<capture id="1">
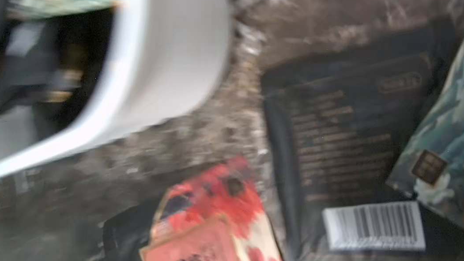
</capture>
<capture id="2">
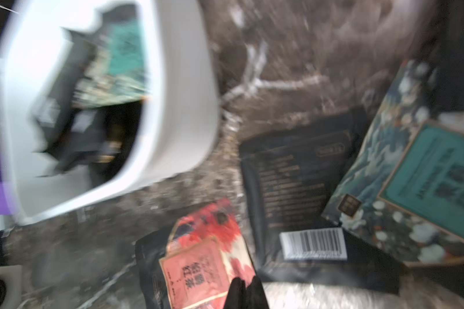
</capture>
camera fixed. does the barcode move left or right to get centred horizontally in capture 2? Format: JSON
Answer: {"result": "left"}
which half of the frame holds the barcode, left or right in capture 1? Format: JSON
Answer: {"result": "right"}
